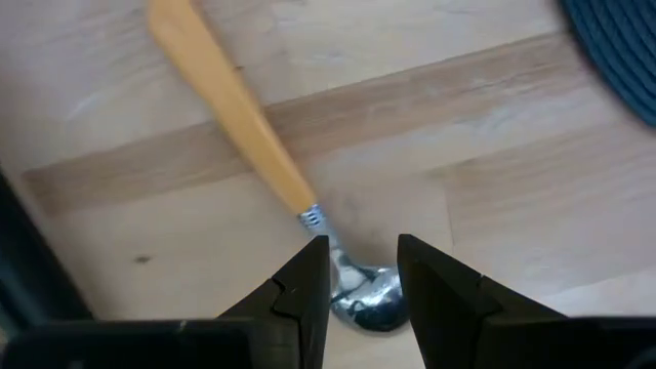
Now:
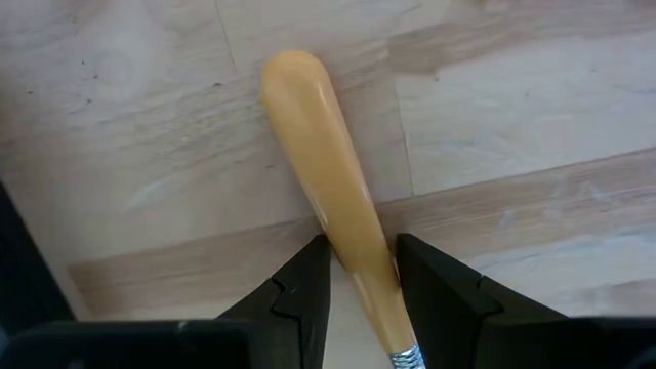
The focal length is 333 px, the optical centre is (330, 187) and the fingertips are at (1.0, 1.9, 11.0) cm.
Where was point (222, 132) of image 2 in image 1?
[146, 51]
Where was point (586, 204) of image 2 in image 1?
[426, 100]
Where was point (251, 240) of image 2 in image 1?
[180, 138]
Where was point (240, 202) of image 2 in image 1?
[167, 108]
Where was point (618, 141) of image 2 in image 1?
[440, 53]
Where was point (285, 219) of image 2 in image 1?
[204, 120]
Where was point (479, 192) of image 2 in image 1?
[348, 92]
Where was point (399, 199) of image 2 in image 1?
[289, 100]
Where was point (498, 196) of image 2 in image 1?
[362, 95]
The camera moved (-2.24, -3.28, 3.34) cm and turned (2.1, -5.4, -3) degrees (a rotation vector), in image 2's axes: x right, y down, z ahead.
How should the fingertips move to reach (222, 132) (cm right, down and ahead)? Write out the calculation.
Same point in image 1: (146, 51)
Lens distortion: small
Without the rotation = (146, 51) rotated by (-2.1, 5.4, 3) degrees = (194, 63)
Shift in y = 63 - 132 = -69 px
Pixels from centre = 63 - 187 = -124 px
Depth = (focal length × move down - pixels from centre × move ahead) / shift = (333 × (-3.28) - (-124) × 3.34) / (-69) = (-1092.24 - (-414.16)) / (-69) = -678.08 / (-69) = 9.8 cm
Right of the camera = (x - centre x) × depth / focal length = (222 - 330) × 9.8 / 333 = -3.2 cm
Down from the camera = (y - centre y) × depth / focal length = (132 - 187) × 9.8 / 333 = -1.6 cm
Offset = (right, down, depth) - fingertips = (-3.2, -1.6, 9.8) - (1.0, 1.9, 11.0) = (-4.2, -3.5, -1.2) cm
Would closing now pinch that exact spot? no
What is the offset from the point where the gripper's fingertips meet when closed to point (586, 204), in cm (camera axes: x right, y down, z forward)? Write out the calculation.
Same point in image 1: (426, 100)
Lens distortion: small
Without the rotation = (426, 100) rotated by (-2.1, 5.4, 3) degrees = (464, 116)
Shift in x = 464 - 586 = -122 px
Pixels from centre = 464 - 330 = 134 px
Depth = (focal length × move right - pixels from centre × move ahead) / shift = (333 × (-2.24) - 134 × 3.34) / (-122) = (-745.92 - 447.56) / (-122) = -1193.48 / (-122) = 9.8 cm
Right of the camera = (x - centre x) × depth / focal length = (586 - 330) × 9.8 / 333 = 7.5 cm
Down from the camera = (y - centre y) × depth / focal length = (204 - 187) × 9.8 / 333 = 0.5 cm
Offset = (right, down, depth) - fingertips = (7.5, 0.5, 9.8) - (1.0, 1.9, 11.0) = (6.5, -1.4, -1.2) cm
Would closing now pinch that exact spot? no
